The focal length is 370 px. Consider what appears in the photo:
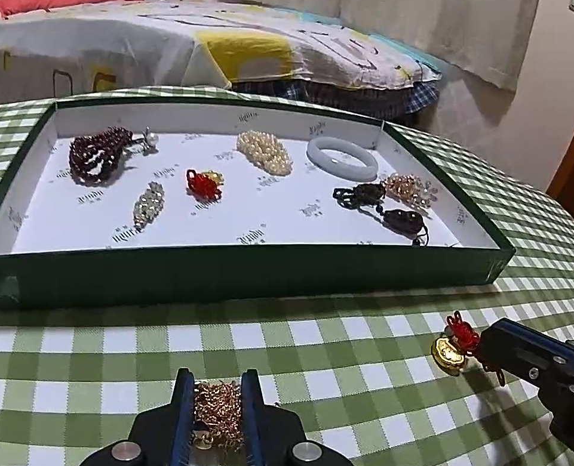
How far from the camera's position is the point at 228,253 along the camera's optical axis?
0.15 meters

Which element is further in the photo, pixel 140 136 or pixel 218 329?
pixel 140 136

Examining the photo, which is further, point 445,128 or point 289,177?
point 445,128

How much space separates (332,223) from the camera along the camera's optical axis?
25.3 centimetres

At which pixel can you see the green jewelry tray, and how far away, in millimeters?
(236,276), 166 millimeters

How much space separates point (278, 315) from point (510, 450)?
0.15 m

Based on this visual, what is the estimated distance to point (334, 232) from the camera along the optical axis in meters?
0.24

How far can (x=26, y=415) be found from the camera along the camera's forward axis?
0.10 meters

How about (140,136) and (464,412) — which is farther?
(140,136)

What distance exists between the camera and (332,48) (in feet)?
3.12

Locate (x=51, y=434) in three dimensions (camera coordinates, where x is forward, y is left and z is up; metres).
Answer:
(0.099, 0.085, -0.073)

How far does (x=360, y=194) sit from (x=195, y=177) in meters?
0.12

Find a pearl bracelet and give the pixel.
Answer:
(264, 152)

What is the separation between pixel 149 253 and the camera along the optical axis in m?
0.14

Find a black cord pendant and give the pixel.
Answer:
(404,222)

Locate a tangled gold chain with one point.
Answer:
[217,413]

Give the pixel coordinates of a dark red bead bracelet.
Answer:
[96,163]

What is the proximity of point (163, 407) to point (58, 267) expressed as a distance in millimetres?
82

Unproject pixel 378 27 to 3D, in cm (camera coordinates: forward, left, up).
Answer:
(154.3, -47.9, 99.3)

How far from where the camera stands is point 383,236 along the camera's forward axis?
0.848 ft

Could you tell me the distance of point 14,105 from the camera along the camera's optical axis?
12.79 inches

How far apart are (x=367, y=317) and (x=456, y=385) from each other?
0.06 meters

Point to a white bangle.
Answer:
[342, 157]
